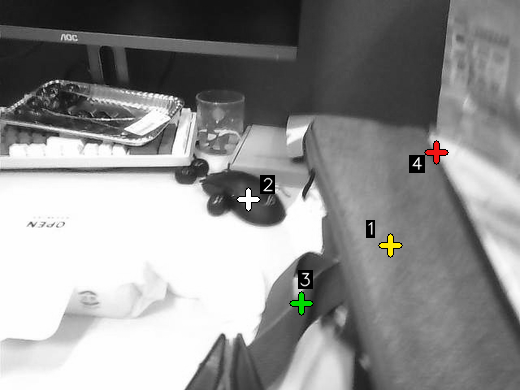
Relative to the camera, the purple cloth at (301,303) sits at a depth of 266 millimetres.
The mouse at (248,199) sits 443 millimetres from the camera.
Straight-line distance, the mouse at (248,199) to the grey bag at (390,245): 201 millimetres.
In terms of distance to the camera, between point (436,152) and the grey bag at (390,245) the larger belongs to point (436,152).
